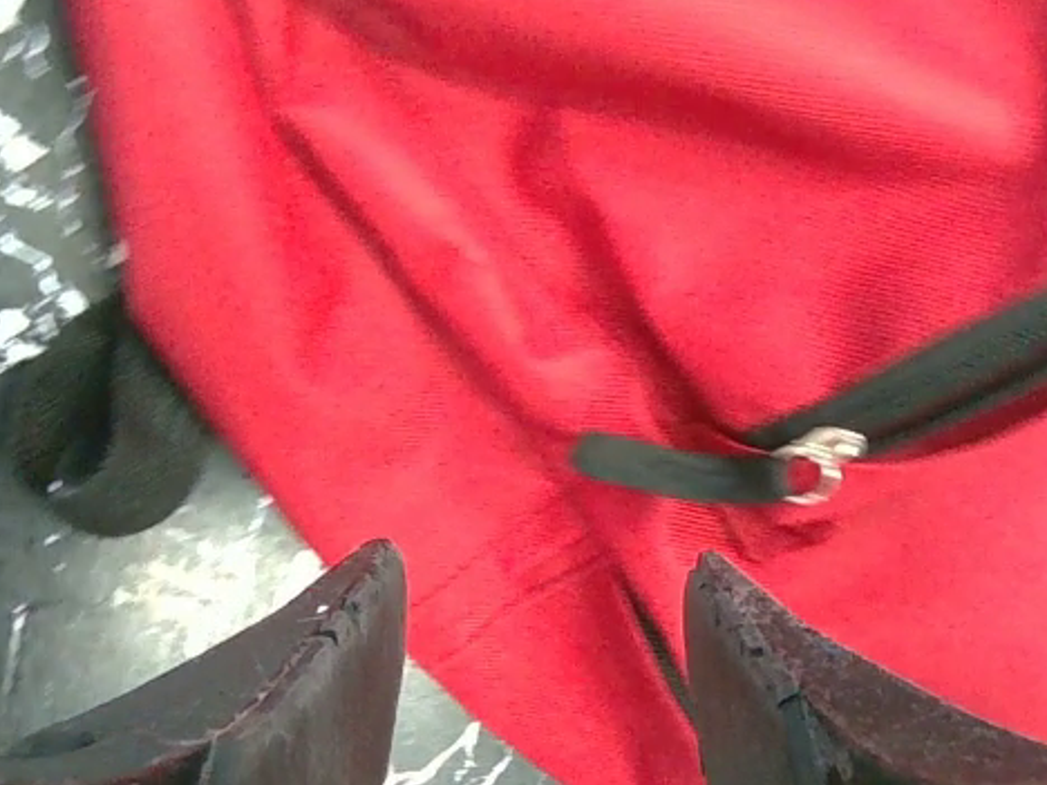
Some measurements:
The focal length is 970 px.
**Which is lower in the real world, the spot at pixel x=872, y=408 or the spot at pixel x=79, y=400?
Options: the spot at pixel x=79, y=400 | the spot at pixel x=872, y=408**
the spot at pixel x=79, y=400

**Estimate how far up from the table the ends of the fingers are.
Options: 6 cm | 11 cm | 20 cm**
11 cm

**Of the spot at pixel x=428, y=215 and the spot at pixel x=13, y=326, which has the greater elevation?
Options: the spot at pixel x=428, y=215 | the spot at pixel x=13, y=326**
the spot at pixel x=428, y=215

